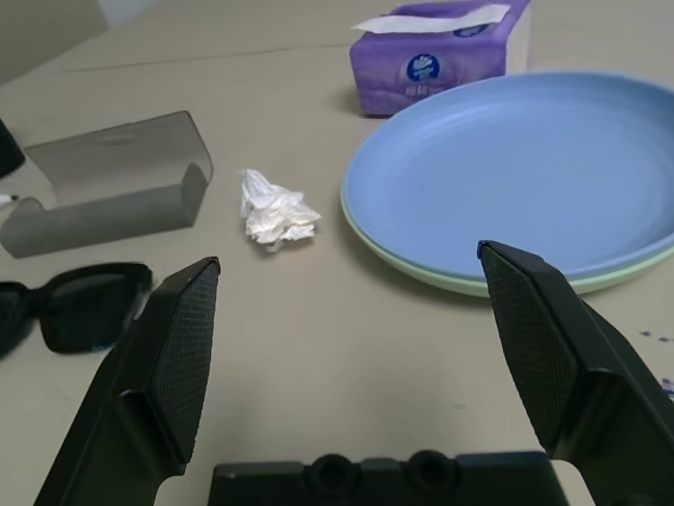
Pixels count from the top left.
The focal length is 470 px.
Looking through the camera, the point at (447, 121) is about 14 in away.
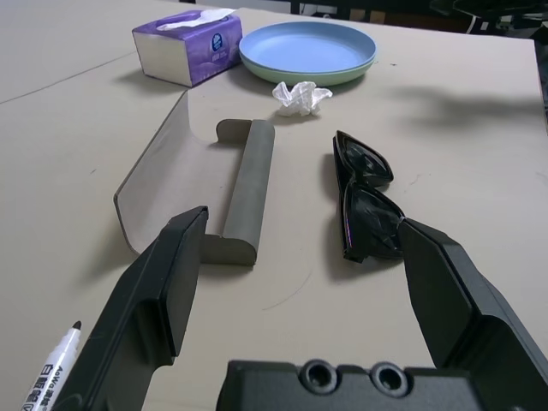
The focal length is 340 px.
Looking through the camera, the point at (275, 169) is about 12 in away.
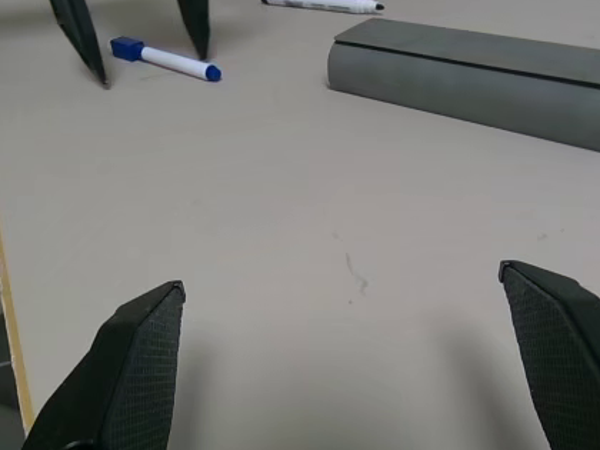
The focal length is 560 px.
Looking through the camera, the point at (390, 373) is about 7 in away.
